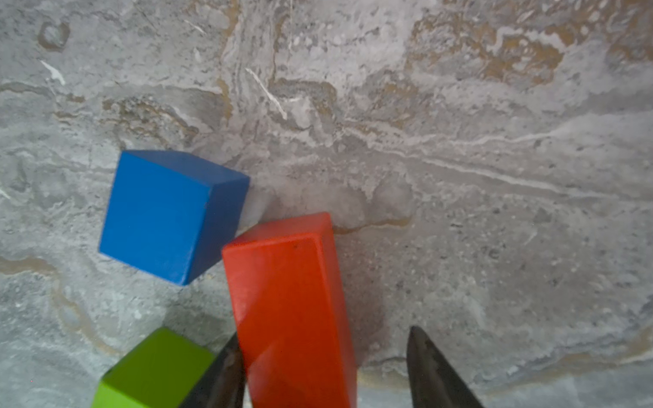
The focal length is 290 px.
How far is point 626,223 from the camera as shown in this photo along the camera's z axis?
0.316 feet

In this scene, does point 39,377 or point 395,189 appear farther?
point 39,377

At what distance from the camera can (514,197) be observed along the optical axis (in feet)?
0.33

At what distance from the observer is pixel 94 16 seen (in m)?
0.11

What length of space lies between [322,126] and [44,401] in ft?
0.56

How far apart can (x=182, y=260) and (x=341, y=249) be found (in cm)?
5.4

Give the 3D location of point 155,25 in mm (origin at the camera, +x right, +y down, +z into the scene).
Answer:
(-66, -64, 107)

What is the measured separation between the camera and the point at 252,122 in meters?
0.11

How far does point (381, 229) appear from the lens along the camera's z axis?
108 mm

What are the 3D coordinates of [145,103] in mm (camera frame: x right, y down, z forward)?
(-71, -37, 112)

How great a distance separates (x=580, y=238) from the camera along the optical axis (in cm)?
9.9

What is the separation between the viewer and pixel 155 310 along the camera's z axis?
0.12 metres

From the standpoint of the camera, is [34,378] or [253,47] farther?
[34,378]

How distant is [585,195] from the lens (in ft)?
0.32

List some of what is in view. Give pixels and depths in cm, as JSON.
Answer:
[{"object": "counter", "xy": [515, 150], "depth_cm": 9.8}]

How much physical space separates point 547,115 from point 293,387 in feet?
0.37

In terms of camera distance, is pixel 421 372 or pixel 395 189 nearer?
pixel 421 372
